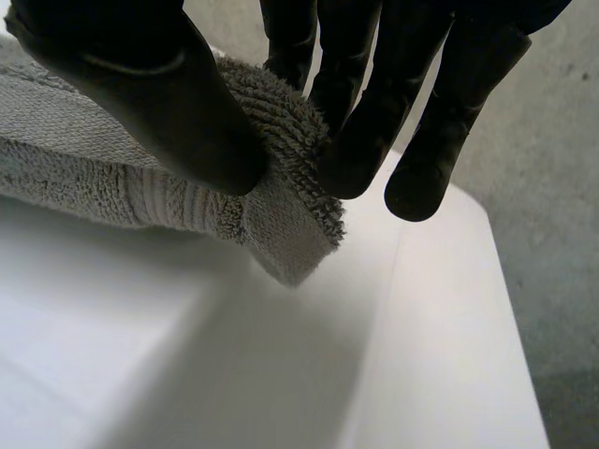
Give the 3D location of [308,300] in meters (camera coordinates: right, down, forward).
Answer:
(0.008, 0.052, 0.241)

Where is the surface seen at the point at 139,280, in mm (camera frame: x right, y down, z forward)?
(-83, 31, 195)

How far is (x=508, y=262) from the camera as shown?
0.617 metres

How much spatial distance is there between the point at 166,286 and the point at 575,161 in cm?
58.2

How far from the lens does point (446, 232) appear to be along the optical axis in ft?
1.406

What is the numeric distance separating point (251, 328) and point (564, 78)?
535 millimetres

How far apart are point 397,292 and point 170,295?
0.178 meters

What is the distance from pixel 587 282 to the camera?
0.594 m

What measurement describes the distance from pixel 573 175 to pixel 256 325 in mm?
548

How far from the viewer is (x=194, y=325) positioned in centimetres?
18.8

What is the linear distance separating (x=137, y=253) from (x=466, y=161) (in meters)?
0.521

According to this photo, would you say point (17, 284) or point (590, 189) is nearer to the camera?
point (17, 284)

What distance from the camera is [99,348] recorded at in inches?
6.32

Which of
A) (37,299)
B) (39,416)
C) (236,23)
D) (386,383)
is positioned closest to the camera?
(39,416)

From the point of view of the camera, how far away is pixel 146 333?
0.175 meters

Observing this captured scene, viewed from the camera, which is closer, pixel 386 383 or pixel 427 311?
pixel 386 383

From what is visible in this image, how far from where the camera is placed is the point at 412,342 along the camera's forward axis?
0.858ft

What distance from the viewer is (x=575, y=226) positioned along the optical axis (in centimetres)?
56.0

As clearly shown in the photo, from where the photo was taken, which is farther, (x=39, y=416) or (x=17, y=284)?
(x=17, y=284)

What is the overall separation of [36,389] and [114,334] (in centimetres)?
3.6

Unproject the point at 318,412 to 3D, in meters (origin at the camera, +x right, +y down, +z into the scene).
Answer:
(0.012, 0.098, 0.189)

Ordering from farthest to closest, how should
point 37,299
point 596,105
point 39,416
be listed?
point 596,105 → point 37,299 → point 39,416

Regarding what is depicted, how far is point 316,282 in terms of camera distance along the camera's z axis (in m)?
0.257
